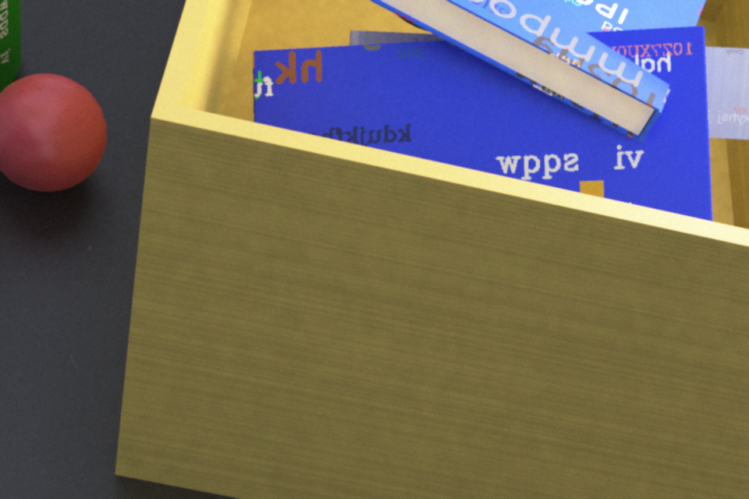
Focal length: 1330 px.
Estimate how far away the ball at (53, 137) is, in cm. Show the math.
True span: about 5.5 cm
Endpoints: (53, 74), (53, 190)
Span in the image = 190 - 74 = 116 px
Depth = focal length * true span / span in the image = 1330 * 5.5 / 116 = 63.1 cm
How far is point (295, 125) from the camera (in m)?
0.531
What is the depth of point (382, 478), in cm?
54.9
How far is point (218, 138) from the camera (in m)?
0.406
